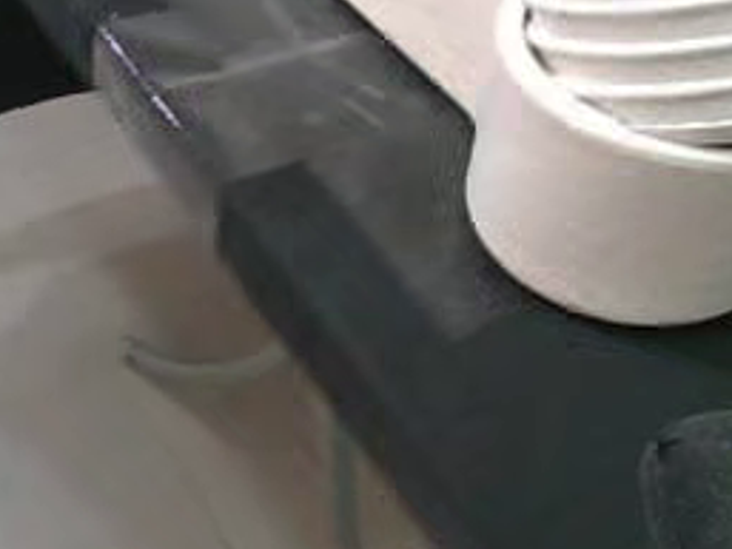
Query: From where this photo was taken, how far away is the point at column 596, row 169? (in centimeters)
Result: 21.8 cm.
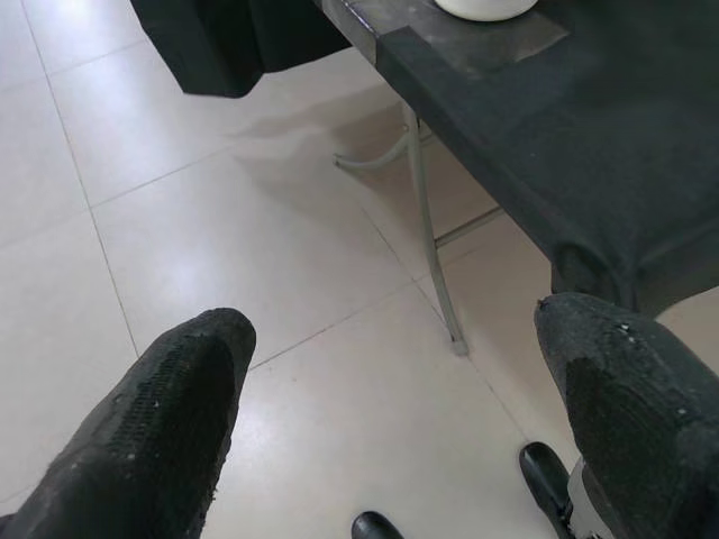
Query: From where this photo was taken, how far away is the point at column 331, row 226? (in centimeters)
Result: 104.5 cm.
